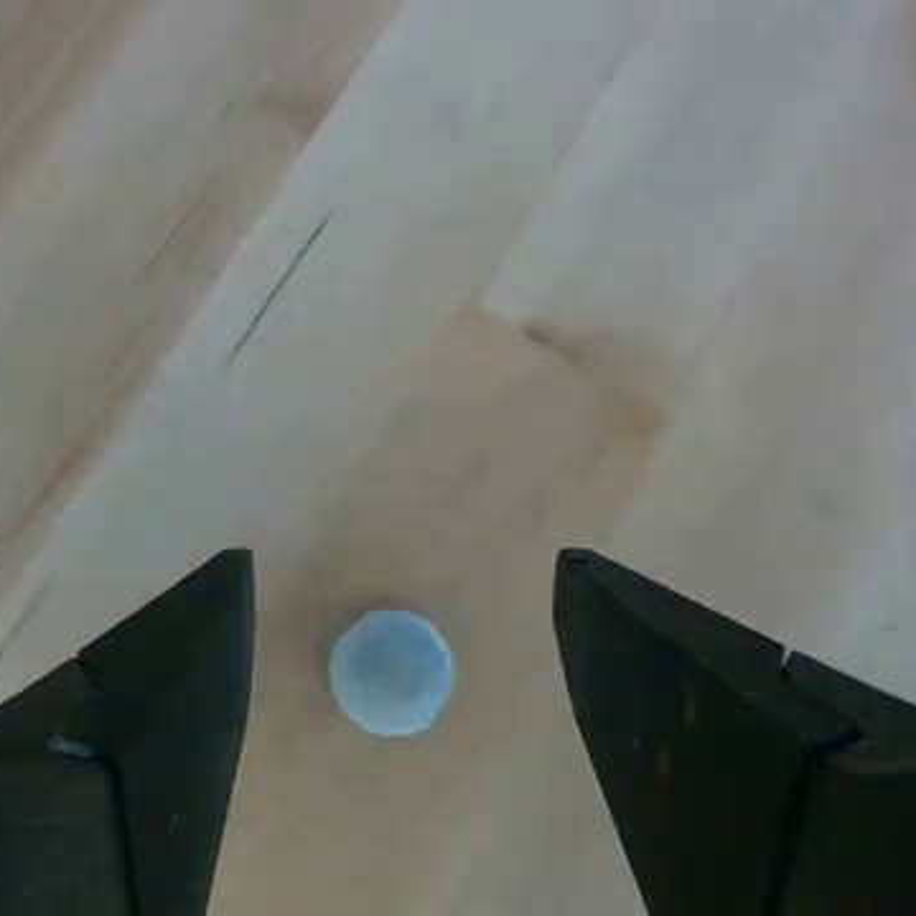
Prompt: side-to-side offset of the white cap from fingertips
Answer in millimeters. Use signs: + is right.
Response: -3

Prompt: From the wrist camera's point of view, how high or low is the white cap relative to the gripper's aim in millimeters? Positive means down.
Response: 27

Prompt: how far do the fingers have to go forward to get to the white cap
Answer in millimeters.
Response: 23

